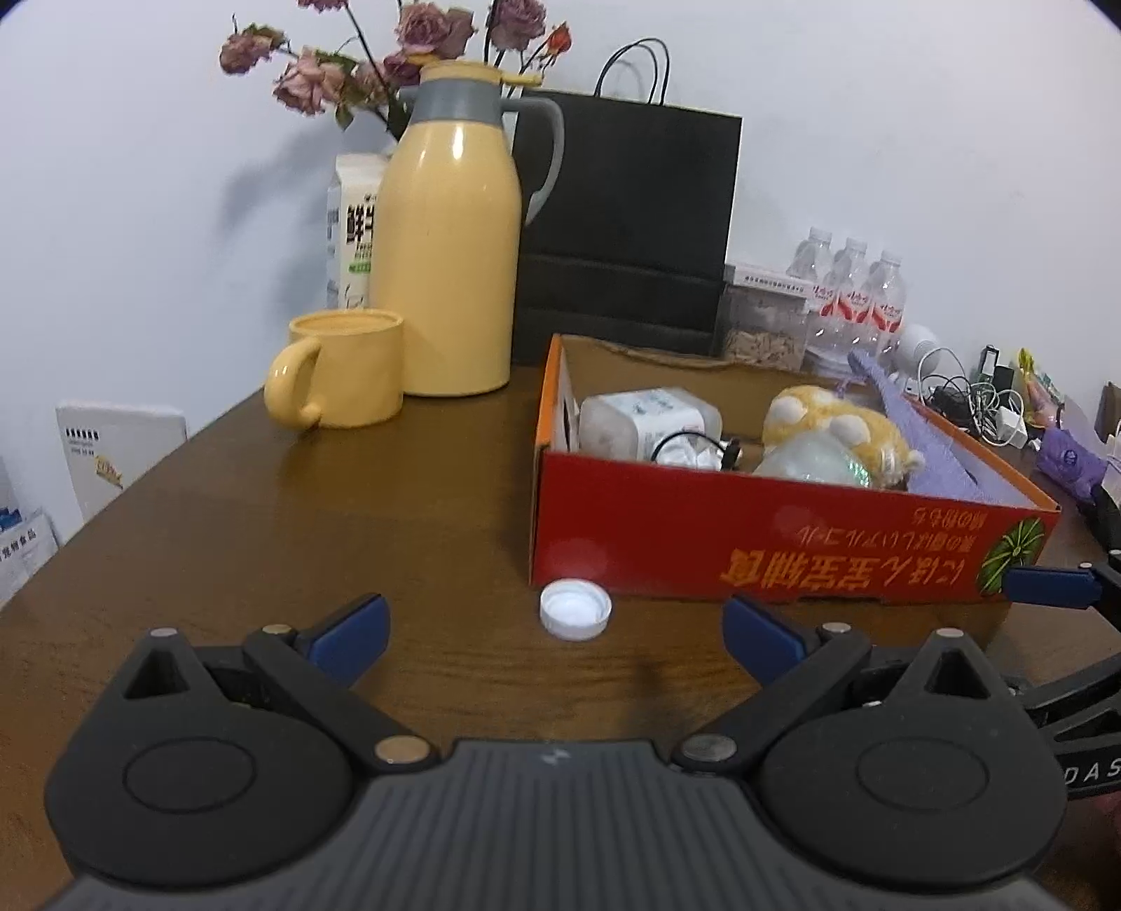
If the robot must push one through a tight opening, which is the safer choice, the yellow mug or the white bottle cap located at <574, 605>?
=> the white bottle cap
If the white bottle cap located at <574, 605> and the yellow mug are sorted by x with reverse=False, which ends up last, the white bottle cap located at <574, 605> or the yellow mug?
=> the white bottle cap
Suppose the yellow mug and a cup placed at the exact middle of the image trade positions. Which way does the yellow mug travel, right or left?
=> right
If this photo were rotated 180 degrees, which would then sit nearer the bottom edge, the white bottle cap located at <574, 605> or the yellow mug?
=> the yellow mug
